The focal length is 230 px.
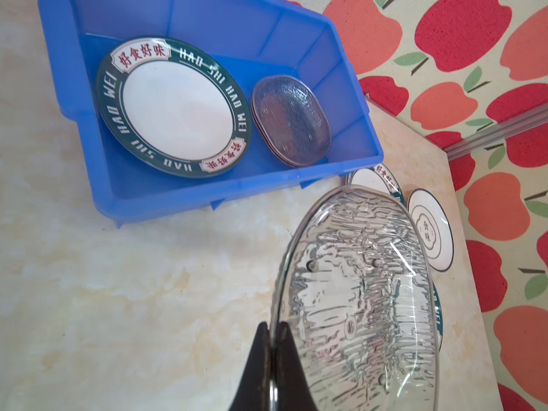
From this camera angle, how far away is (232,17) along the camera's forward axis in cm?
30.1

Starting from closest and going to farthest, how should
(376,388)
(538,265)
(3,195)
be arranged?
(376,388), (3,195), (538,265)

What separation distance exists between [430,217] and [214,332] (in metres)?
0.554

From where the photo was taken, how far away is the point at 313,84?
420mm

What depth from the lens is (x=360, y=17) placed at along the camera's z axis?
45.1 cm

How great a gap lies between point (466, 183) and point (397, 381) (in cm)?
81.0

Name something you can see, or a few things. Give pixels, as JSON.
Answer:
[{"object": "glass plate", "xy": [357, 285]}]

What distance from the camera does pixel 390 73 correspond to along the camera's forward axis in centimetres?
55.4

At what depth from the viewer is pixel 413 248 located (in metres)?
0.163

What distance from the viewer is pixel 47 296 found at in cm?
19.8

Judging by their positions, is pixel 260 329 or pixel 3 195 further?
pixel 3 195

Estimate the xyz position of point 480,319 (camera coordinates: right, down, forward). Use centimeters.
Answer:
(51.1, 26.4, 57.8)

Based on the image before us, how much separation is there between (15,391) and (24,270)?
0.280 ft

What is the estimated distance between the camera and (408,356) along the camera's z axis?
6.15 inches

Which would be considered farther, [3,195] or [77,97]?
[3,195]

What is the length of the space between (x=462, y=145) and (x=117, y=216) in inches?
37.23

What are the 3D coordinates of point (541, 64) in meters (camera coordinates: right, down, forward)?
(0.599, -0.296, 0.515)

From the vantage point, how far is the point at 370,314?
14.8 centimetres
